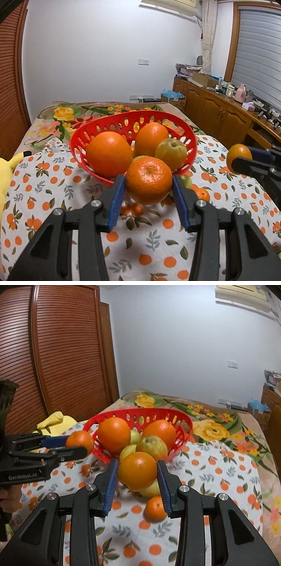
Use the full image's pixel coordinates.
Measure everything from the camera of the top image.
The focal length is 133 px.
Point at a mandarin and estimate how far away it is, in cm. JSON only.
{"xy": [148, 180], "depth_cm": 10.6}
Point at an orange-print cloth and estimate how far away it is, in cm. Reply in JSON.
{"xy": [42, 194], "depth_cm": 20.2}
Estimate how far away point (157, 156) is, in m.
0.233
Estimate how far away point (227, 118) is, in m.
1.279
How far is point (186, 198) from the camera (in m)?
0.084
